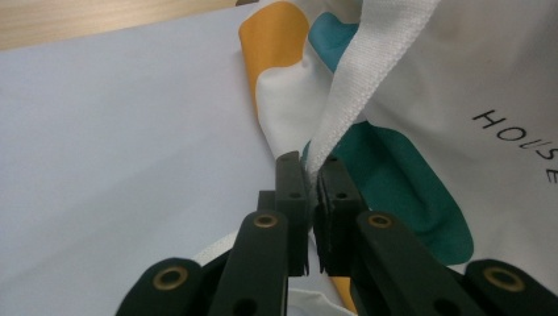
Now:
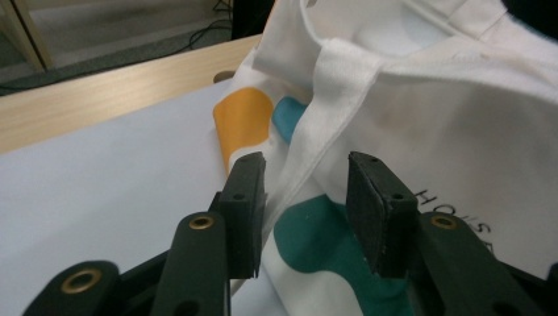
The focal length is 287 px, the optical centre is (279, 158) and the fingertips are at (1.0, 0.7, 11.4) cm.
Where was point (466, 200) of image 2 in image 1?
[543, 121]
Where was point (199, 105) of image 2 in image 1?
[222, 26]
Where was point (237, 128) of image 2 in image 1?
[267, 47]
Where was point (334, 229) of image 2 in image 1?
[368, 161]
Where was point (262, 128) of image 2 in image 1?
[295, 48]
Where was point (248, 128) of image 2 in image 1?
[279, 47]
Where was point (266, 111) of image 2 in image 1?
[301, 28]
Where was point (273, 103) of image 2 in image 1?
[310, 19]
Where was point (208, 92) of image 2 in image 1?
[232, 14]
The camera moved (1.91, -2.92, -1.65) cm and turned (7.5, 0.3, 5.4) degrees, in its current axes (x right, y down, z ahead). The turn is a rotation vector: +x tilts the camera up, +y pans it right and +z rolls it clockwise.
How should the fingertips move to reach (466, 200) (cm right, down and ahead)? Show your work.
Match in image 1: (543, 121)
Lens distortion: small
Without the rotation = (543, 121) rotated by (-7.5, -0.3, -5.4) degrees = (534, 135)
Parallax in x = 534 - 466 = 68 px
Pixels from centre = 534 - 279 = 255 px
Depth = (focal length * move right - pixels from centre * move ahead) / parallax = (287 * 1.91 - 255 * (-1.65)) / 68 = (548.17 - (-420.75)) / 68 = 968.92 / 68 = 14.2 cm
Right of the camera = (x - centre x) * depth / focal length = (466 - 279) * 14.2 / 287 = 9.3 cm
Down from the camera = (y - centre y) * depth / focal length = (200 - 158) * 14.2 / 287 = 2.1 cm
Offset = (right, down, depth) - fingertips = (9.3, 2.1, 14.2) - (1.0, 0.7, 11.4) = (8.3, 1.4, 2.8) cm
Would the fingertips close on that exact spot? no
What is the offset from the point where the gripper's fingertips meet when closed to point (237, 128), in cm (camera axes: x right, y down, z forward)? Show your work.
Match in image 1: (267, 47)
Lens distortion: small
Without the rotation = (267, 47) rotated by (-7.5, -0.3, -5.4) degrees = (258, 90)
Parallax in y = 90 - 128 = -38 px
Pixels from centre = 90 - 158 = -68 px
Depth = (focal length * move down - pixels from centre * move ahead) / parallax = (287 * (-2.92) - (-68) * (-1.65)) / (-38) = (-838.04 - 112.2) / (-38) = -950.24 / (-38) = 25.0 cm
Right of the camera = (x - centre x) * depth / focal length = (237 - 279) * 25.0 / 287 = -3.7 cm
Down from the camera = (y - centre y) * depth / focal length = (128 - 158) * 25.0 / 287 = -2.6 cm
Offset = (right, down, depth) - fingertips = (-3.7, -2.6, 25.0) - (1.0, 0.7, 11.4) = (-4.7, -3.3, 13.6) cm
Would the fingertips close on that exact spot? no
